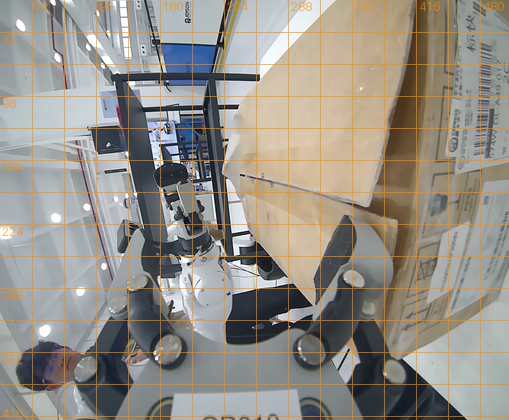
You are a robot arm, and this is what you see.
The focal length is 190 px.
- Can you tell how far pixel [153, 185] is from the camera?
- 93.9 cm
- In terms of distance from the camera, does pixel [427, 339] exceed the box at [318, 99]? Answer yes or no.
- yes
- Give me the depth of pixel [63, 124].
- 322.5 cm
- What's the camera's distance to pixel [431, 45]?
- 7.1 cm
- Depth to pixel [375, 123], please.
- 7.5 cm
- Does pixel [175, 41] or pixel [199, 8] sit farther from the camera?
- pixel [175, 41]
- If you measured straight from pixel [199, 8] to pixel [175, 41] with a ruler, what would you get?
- 60.9 cm
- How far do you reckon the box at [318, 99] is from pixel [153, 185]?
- 97.0 cm
